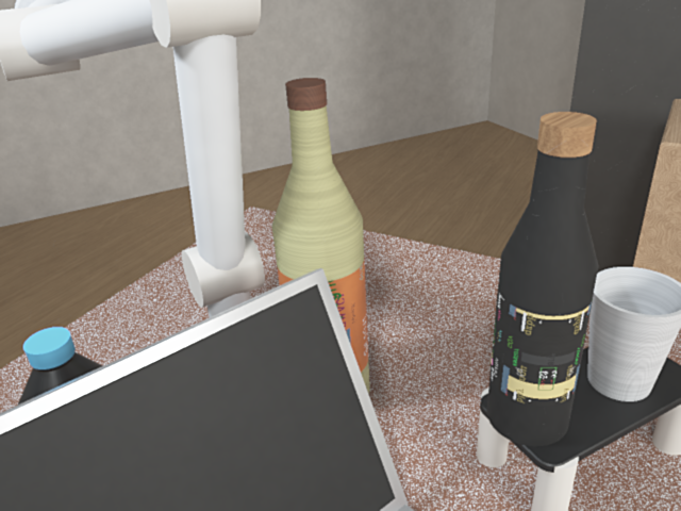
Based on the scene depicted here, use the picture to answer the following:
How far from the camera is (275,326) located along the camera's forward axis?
1.312 feet

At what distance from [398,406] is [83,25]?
412mm

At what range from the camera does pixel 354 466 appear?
1.398ft

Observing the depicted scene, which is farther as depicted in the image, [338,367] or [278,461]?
[338,367]

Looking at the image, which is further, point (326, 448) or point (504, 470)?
point (504, 470)

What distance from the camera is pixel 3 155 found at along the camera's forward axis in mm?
2505

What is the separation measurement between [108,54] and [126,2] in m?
2.399

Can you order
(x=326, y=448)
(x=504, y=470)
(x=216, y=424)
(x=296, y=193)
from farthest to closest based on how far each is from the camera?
(x=504, y=470), (x=296, y=193), (x=326, y=448), (x=216, y=424)

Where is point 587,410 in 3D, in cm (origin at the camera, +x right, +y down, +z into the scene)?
(19.0, 11.9, 45.0)

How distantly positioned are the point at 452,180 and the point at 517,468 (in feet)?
7.843

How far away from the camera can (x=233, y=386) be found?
38.1 centimetres

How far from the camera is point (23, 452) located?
31.5 cm

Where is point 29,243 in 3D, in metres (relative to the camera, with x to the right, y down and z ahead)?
(-1.307, -0.051, 2.464)

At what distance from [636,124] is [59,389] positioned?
1.468 metres

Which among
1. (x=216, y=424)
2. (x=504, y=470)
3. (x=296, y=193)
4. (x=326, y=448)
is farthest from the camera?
(x=504, y=470)

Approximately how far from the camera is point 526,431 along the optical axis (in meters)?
0.418

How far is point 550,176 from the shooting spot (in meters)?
0.340

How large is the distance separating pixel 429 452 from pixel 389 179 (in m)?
2.400

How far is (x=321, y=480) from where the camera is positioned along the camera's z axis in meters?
0.411

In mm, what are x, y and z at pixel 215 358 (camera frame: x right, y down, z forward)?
(-80, 66, 376)

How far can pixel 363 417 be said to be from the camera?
433 mm

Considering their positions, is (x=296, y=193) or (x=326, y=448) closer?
(x=326, y=448)

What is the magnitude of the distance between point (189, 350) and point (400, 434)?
0.240 metres
